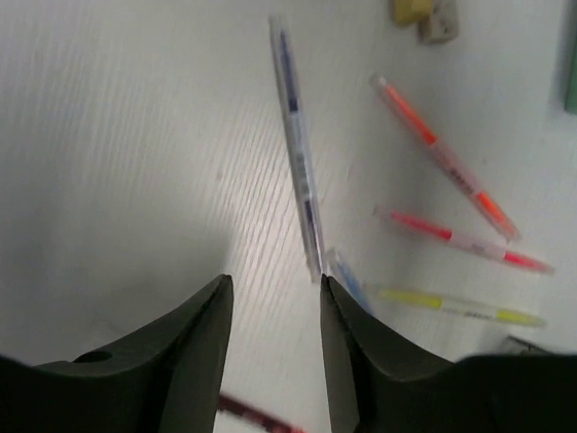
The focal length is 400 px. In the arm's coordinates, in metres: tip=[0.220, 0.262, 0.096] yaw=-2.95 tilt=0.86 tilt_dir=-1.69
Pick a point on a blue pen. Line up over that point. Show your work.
Blue pen: at (284, 62)
Going straight down, the gripper lands at: (232, 257)
Gap right in the image: about 0.028 m
Gap up in the image: about 0.110 m
Image right, in the arm's axes = (cos(yaw), sin(yaw)) = (cos(-2.95), sin(-2.95)) = (-0.982, -0.190)
Image up, in the arm's axes = (-sin(yaw), cos(yaw)) = (0.190, -0.982)
Move = gap right * image right + gap up * image up = 0.028 * (-0.982, -0.190) + 0.110 * (0.190, -0.982) = (-0.007, -0.113) m
Target = tip + move = (0.220, 0.262) + (-0.007, -0.113) = (0.213, 0.149) m
Distance to move = sqrt((-0.007)^2 + (-0.113)^2) = 0.113 m
Lined up to begin with (within 0.02 m)? 0.113 >= 0.02, so no
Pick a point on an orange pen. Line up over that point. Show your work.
Orange pen: at (441, 152)
Going straight down, the gripper lands at: (232, 257)
Gap right in the image: about 0.133 m
Gap up in the image: about 0.064 m
Image right, in the arm's axes = (cos(yaw), sin(yaw)) = (cos(-2.95), sin(-2.95)) = (-0.982, -0.190)
Image up, in the arm's axes = (-sin(yaw), cos(yaw)) = (0.190, -0.982)
Move = gap right * image right + gap up * image up = 0.133 * (-0.982, -0.190) + 0.064 * (0.190, -0.982) = (-0.118, -0.088) m
Target = tip + move = (0.220, 0.262) + (-0.118, -0.088) = (0.102, 0.174) m
Distance to move = sqrt((-0.118)^2 + (-0.088)^2) = 0.147 m
Lined up to begin with (within 0.02 m)? 0.147 >= 0.02, so no
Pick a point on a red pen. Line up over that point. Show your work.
Red pen: at (273, 425)
Going straight down, the gripper lands at: (232, 257)
Gap right in the image: about 0.024 m
Gap up in the image: about -0.104 m
Image right, in the arm's axes = (cos(yaw), sin(yaw)) = (cos(-2.95), sin(-2.95)) = (-0.982, -0.190)
Image up, in the arm's axes = (-sin(yaw), cos(yaw)) = (0.190, -0.982)
Move = gap right * image right + gap up * image up = 0.024 * (-0.982, -0.190) + (-0.104) * (0.190, -0.982) = (-0.043, 0.098) m
Target = tip + move = (0.220, 0.262) + (-0.043, 0.098) = (0.177, 0.360) m
Distance to move = sqrt((-0.043)^2 + 0.098^2) = 0.107 m
Lined up to begin with (within 0.02 m)? 0.107 >= 0.02, so no
